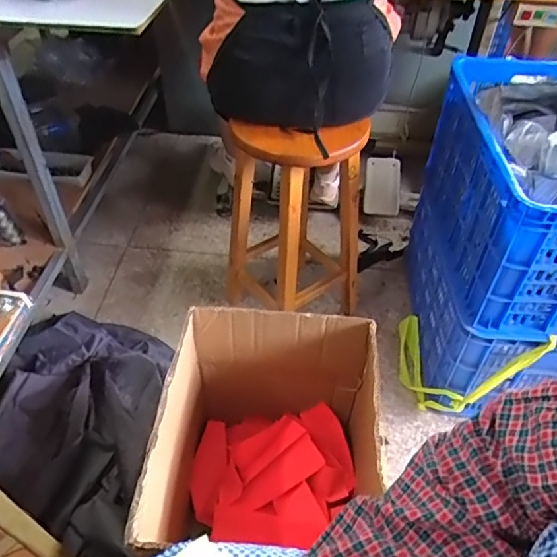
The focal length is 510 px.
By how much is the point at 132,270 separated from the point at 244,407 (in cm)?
63.2

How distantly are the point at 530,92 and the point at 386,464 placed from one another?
2.900 feet

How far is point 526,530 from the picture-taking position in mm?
340

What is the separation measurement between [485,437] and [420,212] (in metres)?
1.099

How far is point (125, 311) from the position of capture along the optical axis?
1373mm

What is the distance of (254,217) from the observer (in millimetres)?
1677

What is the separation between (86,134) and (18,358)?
0.779m

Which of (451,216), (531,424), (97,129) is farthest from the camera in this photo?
(97,129)

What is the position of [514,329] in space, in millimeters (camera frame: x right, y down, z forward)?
(457, 99, 984)

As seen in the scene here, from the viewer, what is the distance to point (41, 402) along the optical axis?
44.92 inches

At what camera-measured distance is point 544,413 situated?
0.317 metres

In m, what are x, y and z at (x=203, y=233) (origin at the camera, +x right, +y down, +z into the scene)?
(-0.242, -0.144, 1.642)

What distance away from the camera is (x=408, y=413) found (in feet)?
3.932

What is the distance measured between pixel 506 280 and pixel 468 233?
0.187m

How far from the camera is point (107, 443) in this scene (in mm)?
1100

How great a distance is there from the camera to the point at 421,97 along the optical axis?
6.628ft

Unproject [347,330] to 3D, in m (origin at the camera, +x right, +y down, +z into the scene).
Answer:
(0.115, 0.088, 0.849)

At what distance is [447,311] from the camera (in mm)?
1102

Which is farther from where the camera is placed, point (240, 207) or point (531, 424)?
point (240, 207)

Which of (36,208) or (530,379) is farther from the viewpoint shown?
(36,208)

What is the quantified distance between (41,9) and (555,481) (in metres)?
1.181

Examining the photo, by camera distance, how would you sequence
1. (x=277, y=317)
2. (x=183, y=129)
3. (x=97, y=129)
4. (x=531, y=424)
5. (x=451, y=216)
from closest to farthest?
(x=531, y=424) < (x=277, y=317) < (x=451, y=216) < (x=97, y=129) < (x=183, y=129)

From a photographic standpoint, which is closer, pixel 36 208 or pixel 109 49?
pixel 36 208
